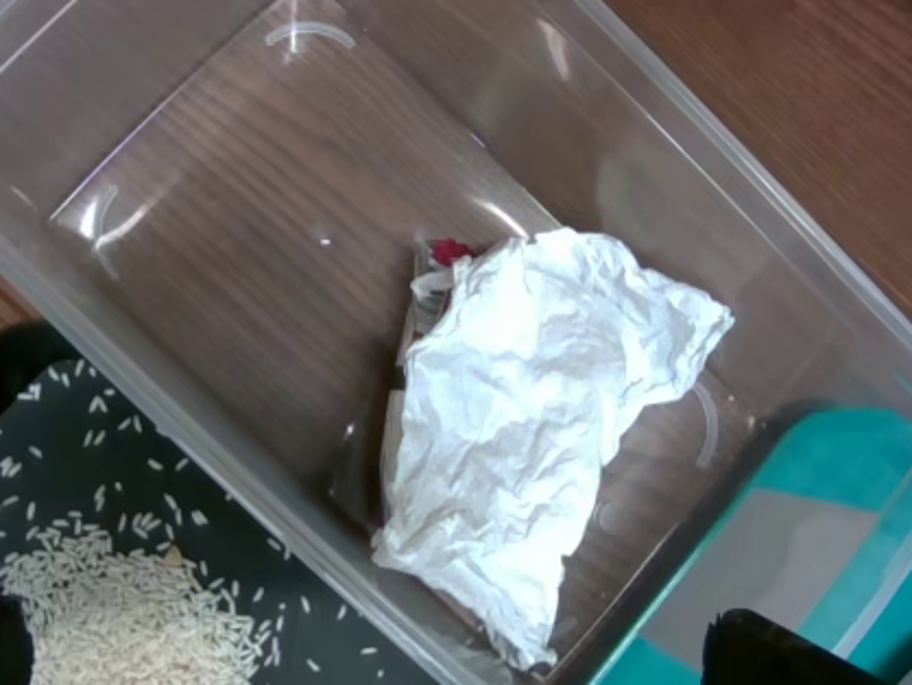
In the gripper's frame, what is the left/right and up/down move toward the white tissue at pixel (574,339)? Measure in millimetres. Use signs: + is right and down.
[80, 32]
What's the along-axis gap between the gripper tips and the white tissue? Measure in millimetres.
186
